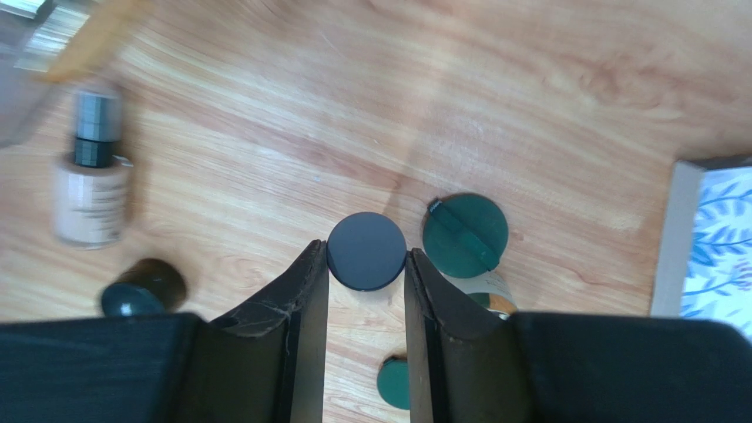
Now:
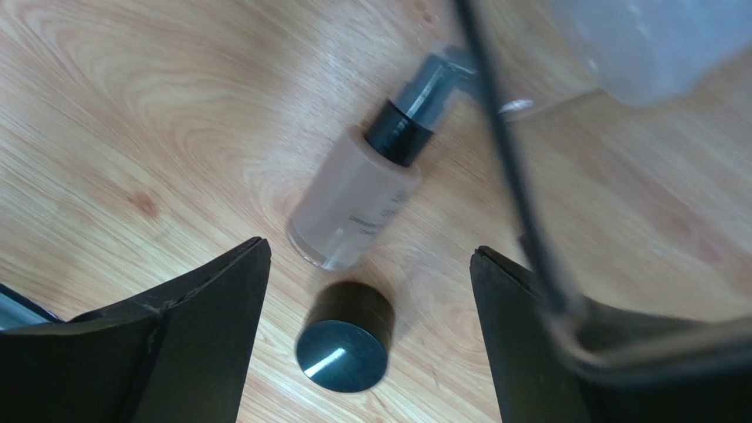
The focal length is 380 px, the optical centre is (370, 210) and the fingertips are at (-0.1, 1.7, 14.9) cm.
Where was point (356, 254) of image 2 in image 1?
[101, 234]
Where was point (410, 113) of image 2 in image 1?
[88, 136]
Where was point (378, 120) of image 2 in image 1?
[75, 148]
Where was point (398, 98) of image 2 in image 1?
[76, 130]
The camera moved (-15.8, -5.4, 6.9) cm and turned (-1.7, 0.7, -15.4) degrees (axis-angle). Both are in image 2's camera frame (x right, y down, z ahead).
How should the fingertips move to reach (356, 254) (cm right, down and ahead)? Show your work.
Match in image 1: (101, 234)
Lens distortion: small
Corrected for the turn = (101, 234) rotated by (1.7, -0.7, 15.4) degrees = (98, 149)
Parallax in x = 98 - 356 = -258 px
Pixels from centre = 98 - 370 = -272 px
Depth = (focal length * move right - pixels from centre * move ahead) / parallax = (380 * (-15.8) - (-272) * 6.9) / (-258) = (-6004 - (-1876.8)) / (-258) = -4127.2 / (-258) = 16.0 cm
Right of the camera = (x - centre x) * depth / focal length = (356 - 370) * 16.0 / 380 = -0.6 cm
Down from the camera = (y - centre y) * depth / focal length = (254 - 210) * 16.0 / 380 = 1.9 cm
Offset = (right, down, depth) - fingertips = (-0.6, 1.9, 16.0) - (-0.1, 1.7, 14.9) = (-0.5, 0.2, 1.1) cm
Between the fingers? maybe
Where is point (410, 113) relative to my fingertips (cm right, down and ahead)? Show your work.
Match in image 1: (88, 136)
Lens distortion: small
Corrected for the turn = (88, 136) rotated by (1.7, -0.7, 15.4) degrees = (110, 49)
Parallax in x = 110 - 410 = -300 px
Pixels from centre = 110 - 370 = -260 px
Depth = (focal length * move right - pixels from centre * move ahead) / parallax = (380 * (-15.8) - (-260) * 6.9) / (-300) = (-6004 - (-1794)) / (-300) = -4210 / (-300) = 14.0 cm
Right of the camera = (x - centre x) * depth / focal length = (410 - 370) * 14.0 / 380 = 1.5 cm
Down from the camera = (y - centre y) * depth / focal length = (113 - 210) * 14.0 / 380 = -3.6 cm
Offset = (right, down, depth) - fingertips = (1.5, -3.6, 14.0) - (-0.1, 1.7, 14.9) = (1.6, -5.3, -0.9) cm
Between the fingers? no
